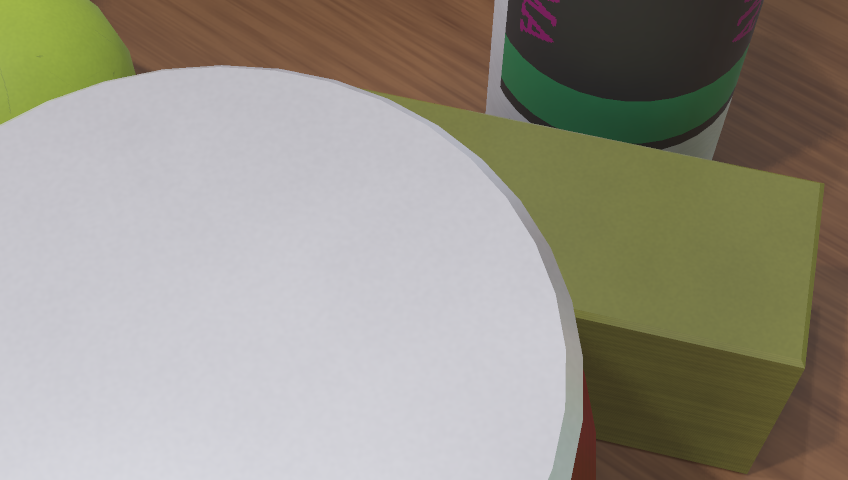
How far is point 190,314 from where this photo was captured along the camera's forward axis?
0.14m

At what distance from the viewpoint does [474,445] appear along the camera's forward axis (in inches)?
5.10

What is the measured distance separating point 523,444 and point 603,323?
101 millimetres

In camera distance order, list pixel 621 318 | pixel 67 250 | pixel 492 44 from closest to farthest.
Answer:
pixel 67 250 < pixel 621 318 < pixel 492 44

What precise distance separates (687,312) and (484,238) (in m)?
0.10

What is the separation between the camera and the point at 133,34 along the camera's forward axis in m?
0.32

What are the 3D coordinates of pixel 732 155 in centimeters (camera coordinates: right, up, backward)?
(7.2, 2.0, -30.6)

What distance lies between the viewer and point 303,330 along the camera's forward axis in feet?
0.45

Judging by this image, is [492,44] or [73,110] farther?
[492,44]

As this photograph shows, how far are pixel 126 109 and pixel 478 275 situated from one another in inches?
1.81

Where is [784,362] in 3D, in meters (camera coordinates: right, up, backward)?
(0.061, -0.021, -0.224)

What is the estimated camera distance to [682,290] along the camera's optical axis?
0.757ft

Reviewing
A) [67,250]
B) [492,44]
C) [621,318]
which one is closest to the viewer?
[67,250]

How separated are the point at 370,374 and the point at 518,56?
5.52 inches

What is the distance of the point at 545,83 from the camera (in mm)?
260

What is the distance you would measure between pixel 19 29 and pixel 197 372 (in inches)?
5.52

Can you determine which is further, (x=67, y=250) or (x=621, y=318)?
(x=621, y=318)

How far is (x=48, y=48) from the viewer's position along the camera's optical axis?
0.25 metres

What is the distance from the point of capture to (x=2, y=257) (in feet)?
0.46

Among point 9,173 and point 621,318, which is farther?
point 621,318

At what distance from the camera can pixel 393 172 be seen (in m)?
0.15

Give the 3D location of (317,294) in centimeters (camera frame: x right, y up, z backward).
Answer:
(-1.1, -0.6, -13.9)

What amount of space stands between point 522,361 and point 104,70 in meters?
0.15
